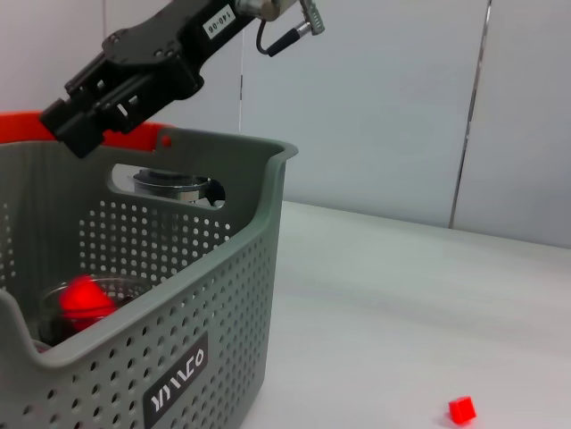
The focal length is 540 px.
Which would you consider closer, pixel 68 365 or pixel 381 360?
pixel 68 365

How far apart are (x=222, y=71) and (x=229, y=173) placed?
573 mm

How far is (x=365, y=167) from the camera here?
2.964 feet

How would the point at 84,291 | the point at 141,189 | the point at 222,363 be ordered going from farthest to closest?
the point at 141,189, the point at 84,291, the point at 222,363

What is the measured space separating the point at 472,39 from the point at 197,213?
55.1 cm

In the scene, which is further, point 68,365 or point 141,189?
point 141,189

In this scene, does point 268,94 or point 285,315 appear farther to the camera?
point 268,94

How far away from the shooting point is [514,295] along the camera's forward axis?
0.632 meters

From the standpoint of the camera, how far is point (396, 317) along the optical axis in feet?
1.831

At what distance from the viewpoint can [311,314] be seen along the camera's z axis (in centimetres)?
55.3

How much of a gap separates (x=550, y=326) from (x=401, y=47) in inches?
18.50

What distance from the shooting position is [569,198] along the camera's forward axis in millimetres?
799

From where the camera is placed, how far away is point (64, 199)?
1.571 feet

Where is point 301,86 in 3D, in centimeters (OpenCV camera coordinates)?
(3.6, -22.0, 91.1)

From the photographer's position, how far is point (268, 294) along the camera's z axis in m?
0.391

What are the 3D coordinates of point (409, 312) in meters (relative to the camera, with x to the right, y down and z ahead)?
(0.137, 0.099, 0.571)

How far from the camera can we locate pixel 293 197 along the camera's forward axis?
0.966 metres

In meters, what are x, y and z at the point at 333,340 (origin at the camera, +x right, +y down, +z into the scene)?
(0.050, 0.114, 0.504)

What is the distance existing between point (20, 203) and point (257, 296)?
236mm

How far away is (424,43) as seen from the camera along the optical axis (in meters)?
0.821

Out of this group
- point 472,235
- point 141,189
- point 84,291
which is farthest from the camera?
point 472,235

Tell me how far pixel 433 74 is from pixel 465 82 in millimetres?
48

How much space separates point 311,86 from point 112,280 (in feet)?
1.944
